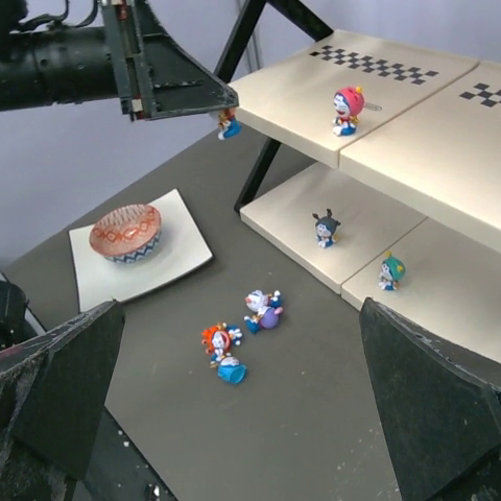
Measured sideways from the fingers, the position of the toy at pixel column 348, row 101 is 0.096 m to the right.
Measured along the approach axis, the fingertips are short of the toy at pixel column 348, row 101 by 0.276 m.
